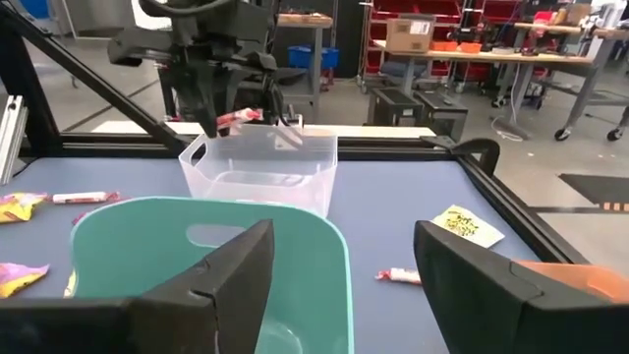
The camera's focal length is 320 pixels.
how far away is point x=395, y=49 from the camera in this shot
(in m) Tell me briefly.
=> Measured from the camera, point x=395, y=49 is 2.60 meters away.
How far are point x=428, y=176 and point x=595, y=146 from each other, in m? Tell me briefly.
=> In the real scene, point x=428, y=176 and point x=595, y=146 are separated by 3.29 meters, point to point.
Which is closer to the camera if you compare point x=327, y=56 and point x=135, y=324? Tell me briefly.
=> Of point x=327, y=56 and point x=135, y=324, the camera is closer to point x=135, y=324.
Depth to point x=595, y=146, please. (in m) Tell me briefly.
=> The camera is separated from point x=595, y=146 by 2.84 meters.
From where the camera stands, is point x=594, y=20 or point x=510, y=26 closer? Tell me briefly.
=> Of point x=510, y=26 and point x=594, y=20, the one nearer the lens is point x=594, y=20.
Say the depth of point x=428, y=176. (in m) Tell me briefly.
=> Point x=428, y=176 sits 0.53 meters from the camera.
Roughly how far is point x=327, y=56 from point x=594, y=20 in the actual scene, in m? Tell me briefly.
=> Between point x=327, y=56 and point x=594, y=20, the distance is 2.38 meters.
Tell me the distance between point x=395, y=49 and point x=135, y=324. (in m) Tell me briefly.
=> The straight-line distance between point x=395, y=49 and point x=135, y=324 is 2.85 meters.
